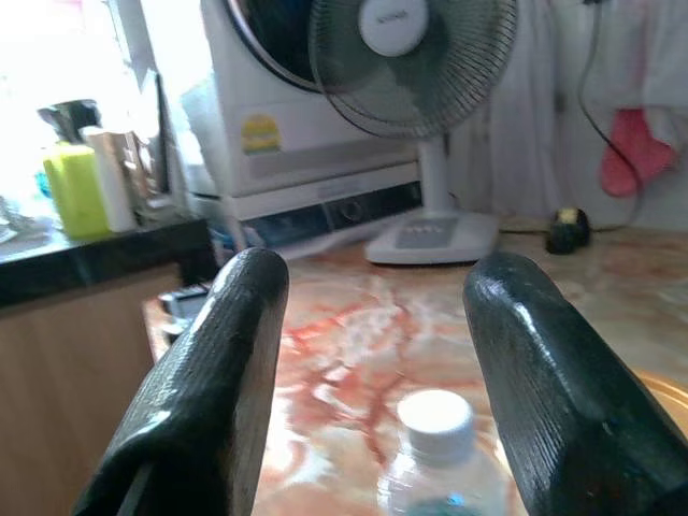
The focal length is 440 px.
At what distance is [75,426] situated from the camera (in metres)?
0.962

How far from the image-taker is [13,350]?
88.3 cm

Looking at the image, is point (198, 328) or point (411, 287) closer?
point (198, 328)

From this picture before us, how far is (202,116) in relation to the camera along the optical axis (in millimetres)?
1045

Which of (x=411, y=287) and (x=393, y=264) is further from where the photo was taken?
(x=393, y=264)

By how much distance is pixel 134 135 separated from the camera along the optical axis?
1067mm

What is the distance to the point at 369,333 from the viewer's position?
552mm

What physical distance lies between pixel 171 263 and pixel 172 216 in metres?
0.141

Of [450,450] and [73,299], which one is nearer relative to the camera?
[450,450]

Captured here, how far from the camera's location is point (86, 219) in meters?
1.020

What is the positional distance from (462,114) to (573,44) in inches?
13.41

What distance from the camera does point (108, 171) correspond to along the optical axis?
0.994 m

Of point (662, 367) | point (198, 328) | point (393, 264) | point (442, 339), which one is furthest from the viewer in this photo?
point (393, 264)

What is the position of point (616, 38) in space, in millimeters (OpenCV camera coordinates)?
(502, -408, 809)

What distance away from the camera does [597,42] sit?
33.10 inches

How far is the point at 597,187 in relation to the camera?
903mm

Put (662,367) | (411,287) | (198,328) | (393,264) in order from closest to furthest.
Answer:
(198,328) < (662,367) < (411,287) < (393,264)

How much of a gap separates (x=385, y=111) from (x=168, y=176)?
22.07 inches

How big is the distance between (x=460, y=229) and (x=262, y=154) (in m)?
0.493

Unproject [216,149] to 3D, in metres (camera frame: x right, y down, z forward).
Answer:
(-0.306, -0.249, 1.017)

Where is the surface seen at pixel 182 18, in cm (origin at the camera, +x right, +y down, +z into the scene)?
(-38.4, -55.3, 100.6)

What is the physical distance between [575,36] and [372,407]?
86.7 cm

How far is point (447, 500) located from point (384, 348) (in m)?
0.330
